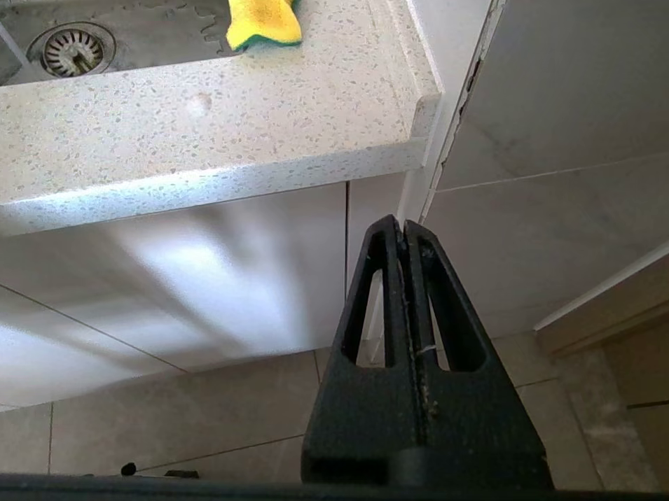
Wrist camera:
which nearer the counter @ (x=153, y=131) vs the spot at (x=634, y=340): The counter @ (x=153, y=131)
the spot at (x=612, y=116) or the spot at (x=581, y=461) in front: The spot at (x=612, y=116)
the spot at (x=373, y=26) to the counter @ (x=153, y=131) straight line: 19 cm
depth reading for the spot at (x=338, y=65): 35 cm
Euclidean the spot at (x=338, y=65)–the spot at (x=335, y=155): 8 cm
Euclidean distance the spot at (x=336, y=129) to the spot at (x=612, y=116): 21 cm
